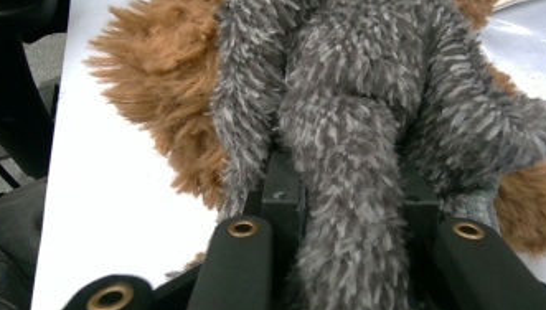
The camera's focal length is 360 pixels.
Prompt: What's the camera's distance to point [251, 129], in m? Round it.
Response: 0.09 meters

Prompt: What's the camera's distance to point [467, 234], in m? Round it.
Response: 0.07 meters

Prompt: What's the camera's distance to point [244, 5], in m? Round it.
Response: 0.09 meters

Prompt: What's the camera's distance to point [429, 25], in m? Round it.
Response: 0.08 meters

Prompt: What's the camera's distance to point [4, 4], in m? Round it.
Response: 0.34 meters

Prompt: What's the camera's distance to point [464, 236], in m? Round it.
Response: 0.06 meters

